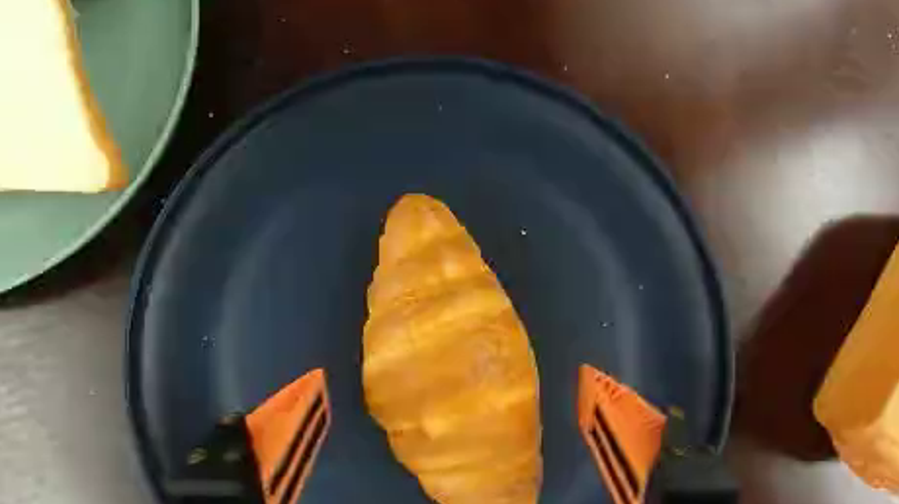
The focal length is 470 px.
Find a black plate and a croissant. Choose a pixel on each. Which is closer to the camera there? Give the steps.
Black plate: at (258, 260), depth ≈ 20.9 cm
Croissant: at (448, 356), depth ≈ 16.6 cm
Depths: 16.6 < 20.9
Answer: croissant
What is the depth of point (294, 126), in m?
0.203
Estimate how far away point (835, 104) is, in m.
0.216
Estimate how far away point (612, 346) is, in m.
0.208
